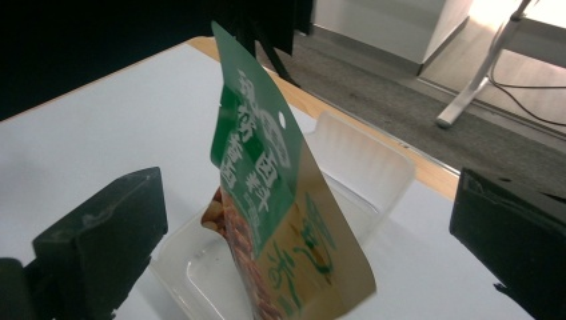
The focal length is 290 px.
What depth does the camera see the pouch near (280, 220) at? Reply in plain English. Looking through the camera, the pouch near (280, 220) is about 16 centimeters away.
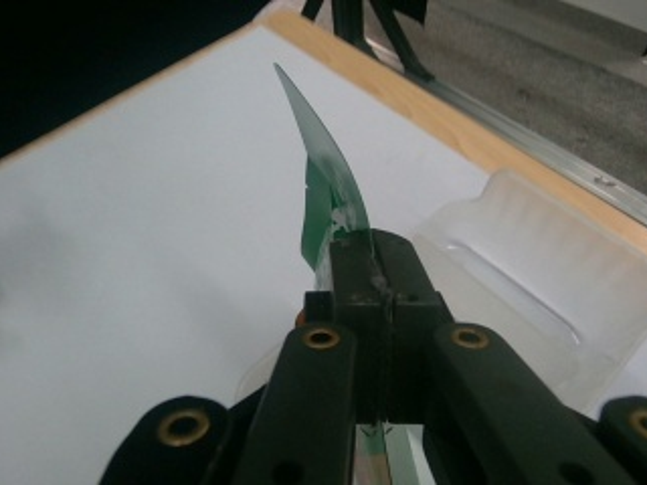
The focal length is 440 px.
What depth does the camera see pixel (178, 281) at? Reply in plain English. Looking through the camera, pixel (178, 281) is about 38 centimeters away.
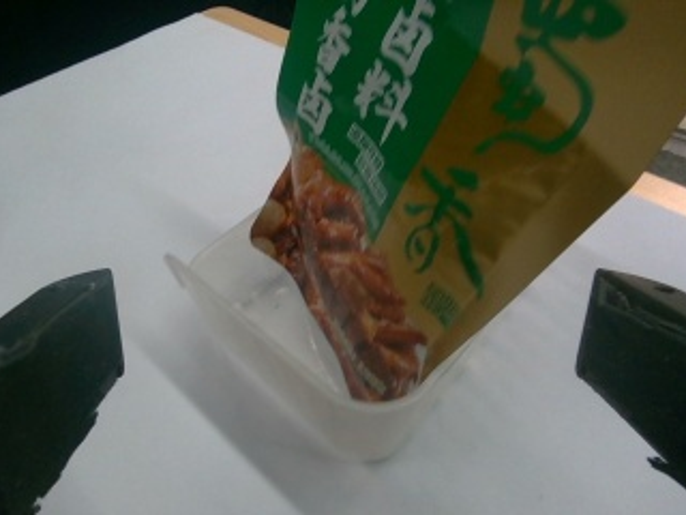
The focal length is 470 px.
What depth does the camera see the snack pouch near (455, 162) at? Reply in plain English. Looking through the camera, the snack pouch near (455, 162) is about 14 centimeters away.
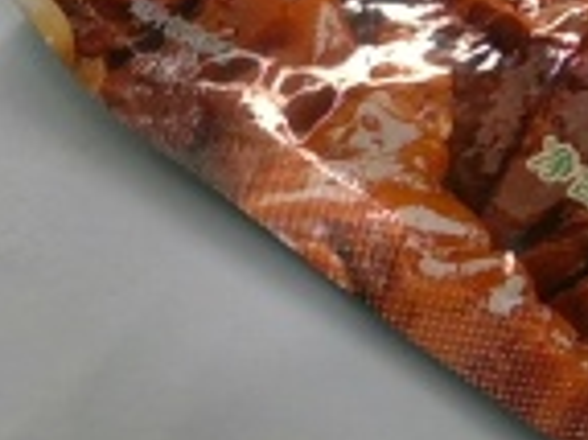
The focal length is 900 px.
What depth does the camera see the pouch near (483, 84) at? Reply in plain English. Looking through the camera, the pouch near (483, 84) is about 15 centimeters away.
